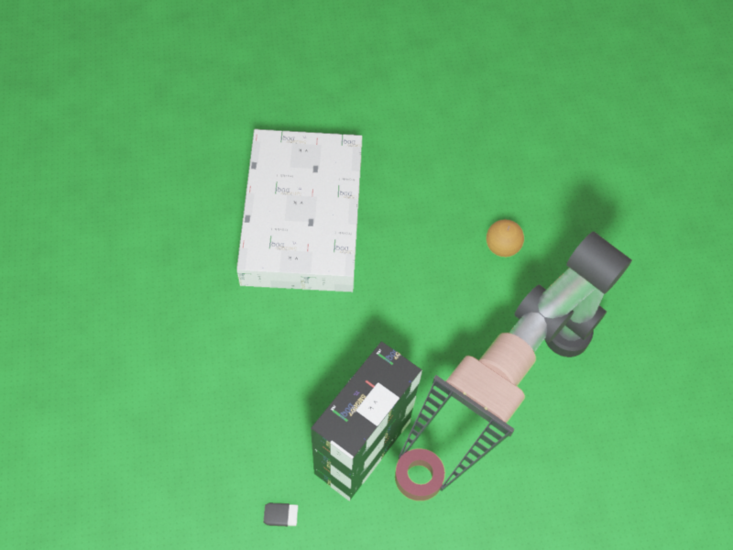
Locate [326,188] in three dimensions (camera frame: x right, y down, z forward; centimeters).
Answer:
(-6.6, -14.4, 156.4)

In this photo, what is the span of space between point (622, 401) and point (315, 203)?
58.5 cm

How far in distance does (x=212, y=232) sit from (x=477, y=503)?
62.2 cm

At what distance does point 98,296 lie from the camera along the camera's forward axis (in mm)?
1524

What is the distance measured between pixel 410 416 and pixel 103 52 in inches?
35.62

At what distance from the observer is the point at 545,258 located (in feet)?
5.191

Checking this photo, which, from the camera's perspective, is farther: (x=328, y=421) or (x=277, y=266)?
(x=277, y=266)

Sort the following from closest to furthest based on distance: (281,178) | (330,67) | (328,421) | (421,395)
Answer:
(328,421), (421,395), (281,178), (330,67)

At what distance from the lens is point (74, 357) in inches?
58.05

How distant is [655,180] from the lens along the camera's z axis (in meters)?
1.661

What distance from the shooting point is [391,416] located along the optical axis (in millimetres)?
1258

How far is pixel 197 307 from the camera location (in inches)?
59.86

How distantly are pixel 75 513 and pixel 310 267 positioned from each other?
0.507 meters

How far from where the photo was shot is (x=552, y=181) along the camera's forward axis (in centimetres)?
165.2

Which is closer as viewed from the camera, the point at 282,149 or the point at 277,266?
the point at 277,266

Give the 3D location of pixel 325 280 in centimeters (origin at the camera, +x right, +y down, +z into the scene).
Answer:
(-6.6, 1.0, 151.1)

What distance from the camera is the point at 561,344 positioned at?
147.3 centimetres
